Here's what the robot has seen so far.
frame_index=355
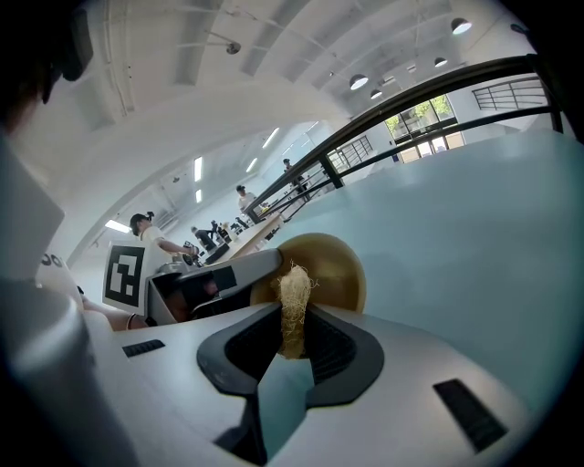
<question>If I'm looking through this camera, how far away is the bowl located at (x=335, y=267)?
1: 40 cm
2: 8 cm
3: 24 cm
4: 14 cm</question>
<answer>4: 14 cm</answer>
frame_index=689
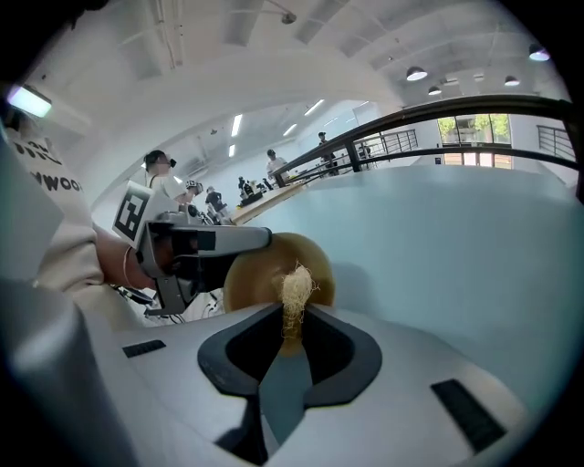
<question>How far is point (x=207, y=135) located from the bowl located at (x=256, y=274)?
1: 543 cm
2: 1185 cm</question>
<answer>1: 543 cm</answer>
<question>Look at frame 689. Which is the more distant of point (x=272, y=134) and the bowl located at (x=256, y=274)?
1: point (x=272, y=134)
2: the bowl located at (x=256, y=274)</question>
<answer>1: point (x=272, y=134)</answer>
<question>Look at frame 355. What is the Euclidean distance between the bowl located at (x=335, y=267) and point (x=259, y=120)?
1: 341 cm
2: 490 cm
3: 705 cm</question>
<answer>1: 341 cm</answer>
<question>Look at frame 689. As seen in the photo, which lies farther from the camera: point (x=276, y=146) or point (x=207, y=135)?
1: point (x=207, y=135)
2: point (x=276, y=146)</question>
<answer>2: point (x=276, y=146)</answer>
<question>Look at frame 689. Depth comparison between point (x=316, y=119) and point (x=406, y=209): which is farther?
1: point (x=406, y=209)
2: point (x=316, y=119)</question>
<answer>2: point (x=316, y=119)</answer>
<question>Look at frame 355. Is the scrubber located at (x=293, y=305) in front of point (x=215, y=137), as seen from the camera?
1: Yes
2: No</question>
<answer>1: Yes</answer>
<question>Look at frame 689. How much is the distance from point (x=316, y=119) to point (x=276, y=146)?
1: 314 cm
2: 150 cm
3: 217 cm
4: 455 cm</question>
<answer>3: 217 cm</answer>
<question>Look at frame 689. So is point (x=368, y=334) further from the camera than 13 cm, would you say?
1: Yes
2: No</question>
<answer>2: No</answer>
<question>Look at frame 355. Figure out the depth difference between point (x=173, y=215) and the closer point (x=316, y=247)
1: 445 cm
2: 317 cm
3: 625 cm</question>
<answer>1: 445 cm</answer>
